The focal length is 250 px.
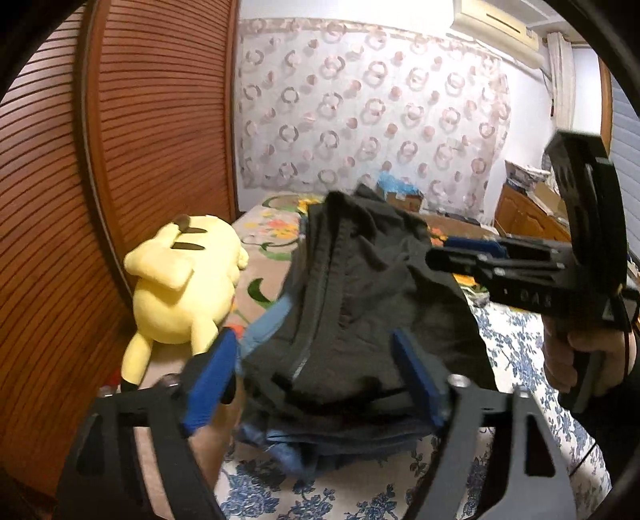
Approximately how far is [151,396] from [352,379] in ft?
0.313

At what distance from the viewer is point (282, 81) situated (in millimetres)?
1423

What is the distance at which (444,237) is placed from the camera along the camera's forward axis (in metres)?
1.086

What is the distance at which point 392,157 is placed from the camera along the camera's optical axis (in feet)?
5.483

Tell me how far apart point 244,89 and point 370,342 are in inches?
80.16

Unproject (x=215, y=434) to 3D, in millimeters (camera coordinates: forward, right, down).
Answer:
(308, -156, 261)

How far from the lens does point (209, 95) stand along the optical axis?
26.60 inches

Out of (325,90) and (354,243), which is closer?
(354,243)

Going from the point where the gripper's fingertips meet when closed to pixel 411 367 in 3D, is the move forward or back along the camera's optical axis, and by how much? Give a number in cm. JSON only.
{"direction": "back", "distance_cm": 4.8}

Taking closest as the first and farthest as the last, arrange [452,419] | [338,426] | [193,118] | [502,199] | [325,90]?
[452,419] → [338,426] → [193,118] → [325,90] → [502,199]

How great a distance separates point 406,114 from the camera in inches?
57.55

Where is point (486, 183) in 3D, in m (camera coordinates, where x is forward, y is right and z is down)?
(1.588, 1.421, -0.715)

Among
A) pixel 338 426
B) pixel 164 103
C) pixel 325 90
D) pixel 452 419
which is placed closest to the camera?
pixel 452 419

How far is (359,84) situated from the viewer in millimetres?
1386

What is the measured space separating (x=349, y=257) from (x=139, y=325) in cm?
44.7

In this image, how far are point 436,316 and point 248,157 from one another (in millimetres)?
2007

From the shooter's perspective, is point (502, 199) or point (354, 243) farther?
point (502, 199)

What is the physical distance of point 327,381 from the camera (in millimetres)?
120

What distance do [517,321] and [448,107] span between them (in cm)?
179.7

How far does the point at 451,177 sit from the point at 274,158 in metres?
1.411

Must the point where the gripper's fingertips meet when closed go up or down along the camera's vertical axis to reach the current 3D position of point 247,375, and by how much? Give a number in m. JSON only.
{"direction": "down", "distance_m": 0.028}

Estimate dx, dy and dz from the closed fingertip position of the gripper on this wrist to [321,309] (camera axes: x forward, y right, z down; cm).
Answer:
(3.9, 0.5, -0.8)

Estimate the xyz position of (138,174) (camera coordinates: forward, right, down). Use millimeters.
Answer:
(486, -453, -247)

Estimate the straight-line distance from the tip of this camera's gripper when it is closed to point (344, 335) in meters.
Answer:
0.028

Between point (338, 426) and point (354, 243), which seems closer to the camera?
point (338, 426)

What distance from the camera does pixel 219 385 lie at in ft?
0.276

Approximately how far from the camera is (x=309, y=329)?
0.153m
